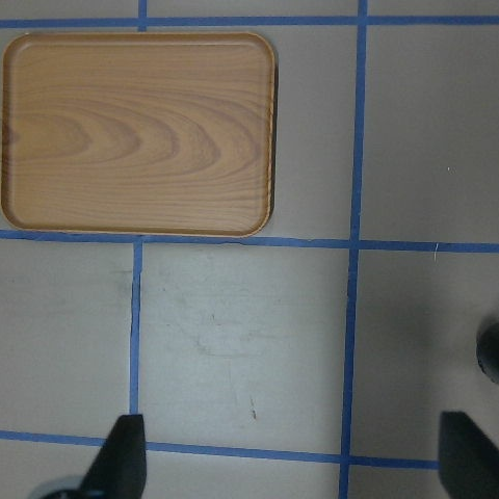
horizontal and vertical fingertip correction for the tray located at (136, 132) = left: 14 centimetres, up: 15 centimetres
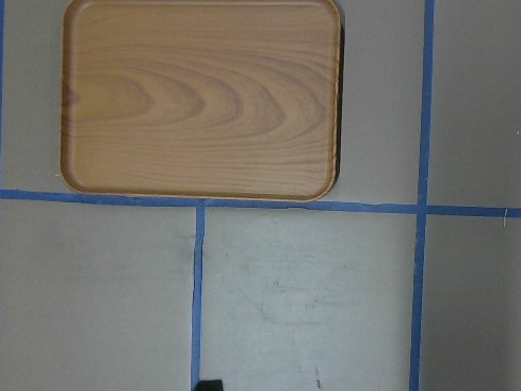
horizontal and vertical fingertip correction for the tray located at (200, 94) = left: 16 centimetres, up: 15 centimetres
